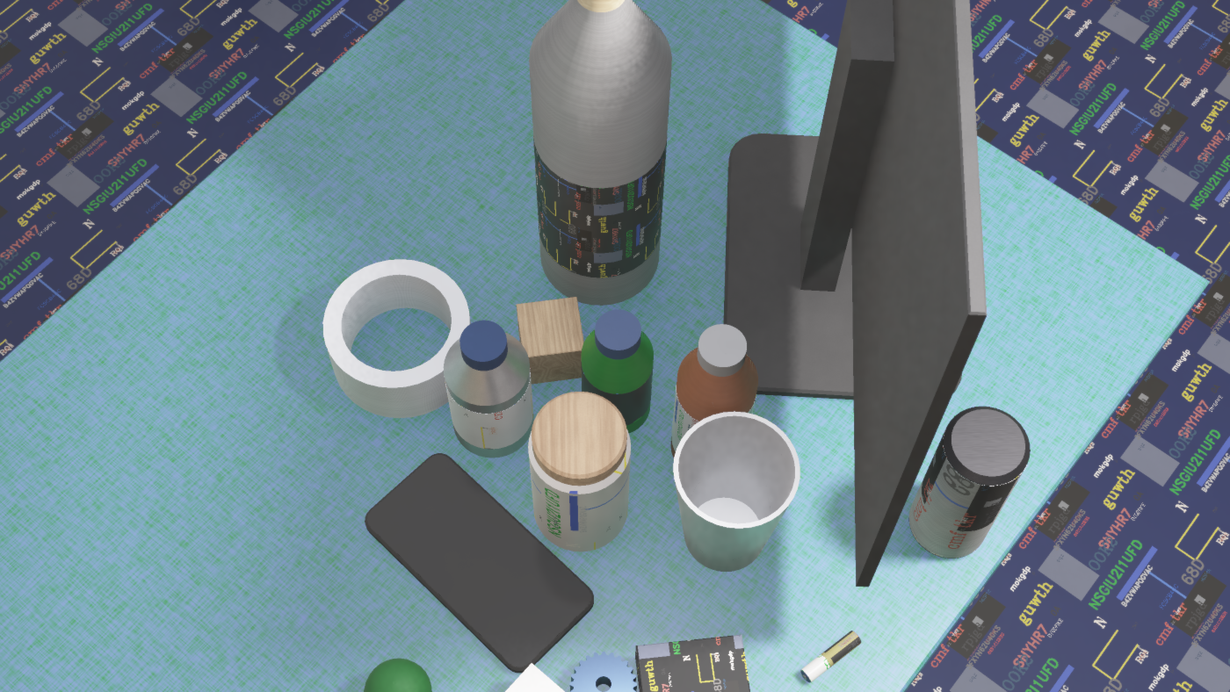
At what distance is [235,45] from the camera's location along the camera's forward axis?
7.648ft

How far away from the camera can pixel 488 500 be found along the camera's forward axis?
1119mm

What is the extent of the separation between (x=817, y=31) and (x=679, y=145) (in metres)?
1.15

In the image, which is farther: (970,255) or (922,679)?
(922,679)

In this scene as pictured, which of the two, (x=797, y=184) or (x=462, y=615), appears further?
(x=797, y=184)

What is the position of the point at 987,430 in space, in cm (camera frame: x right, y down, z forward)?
(22.7, 5.2, 100.9)

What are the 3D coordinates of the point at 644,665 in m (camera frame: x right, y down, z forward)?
(0.019, 0.203, 1.049)

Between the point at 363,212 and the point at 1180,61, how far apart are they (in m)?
1.51

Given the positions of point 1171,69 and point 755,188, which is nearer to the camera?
point 755,188

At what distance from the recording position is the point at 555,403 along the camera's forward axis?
102.3cm

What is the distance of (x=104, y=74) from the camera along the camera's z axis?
2305 mm

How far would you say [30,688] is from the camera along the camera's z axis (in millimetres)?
1064

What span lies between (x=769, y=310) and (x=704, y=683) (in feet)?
0.93

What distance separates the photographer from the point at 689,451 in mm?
1047

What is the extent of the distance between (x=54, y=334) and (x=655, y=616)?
478 mm

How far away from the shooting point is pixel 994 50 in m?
2.34

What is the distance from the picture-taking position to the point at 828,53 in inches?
51.54
